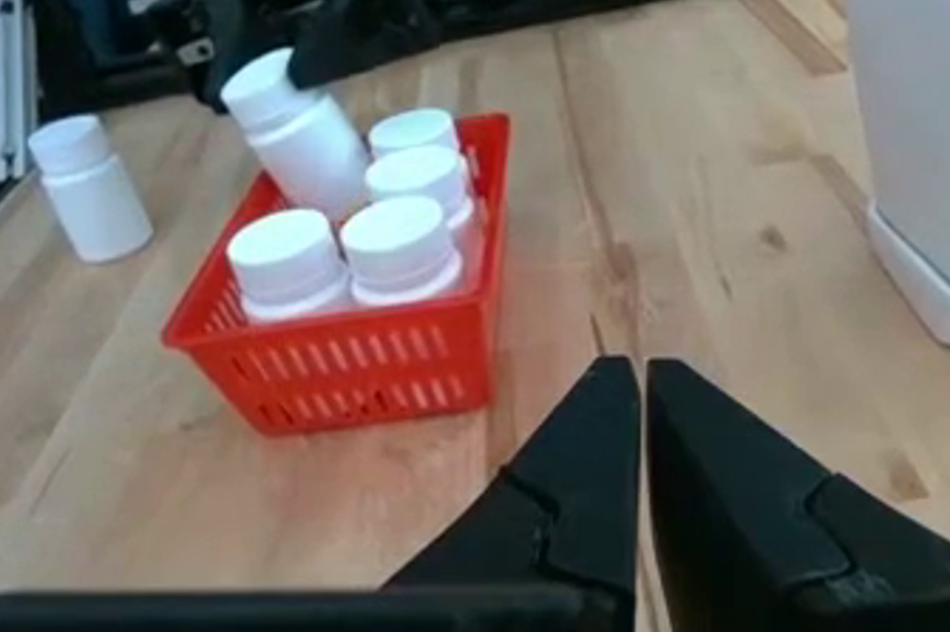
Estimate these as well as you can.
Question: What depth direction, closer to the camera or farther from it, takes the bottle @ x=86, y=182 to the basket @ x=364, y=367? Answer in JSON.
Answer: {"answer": "closer"}

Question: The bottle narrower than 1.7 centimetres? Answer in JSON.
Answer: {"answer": false}

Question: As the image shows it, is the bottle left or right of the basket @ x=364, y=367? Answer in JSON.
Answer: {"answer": "left"}

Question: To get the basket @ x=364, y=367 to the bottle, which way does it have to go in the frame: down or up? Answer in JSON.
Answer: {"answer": "up"}

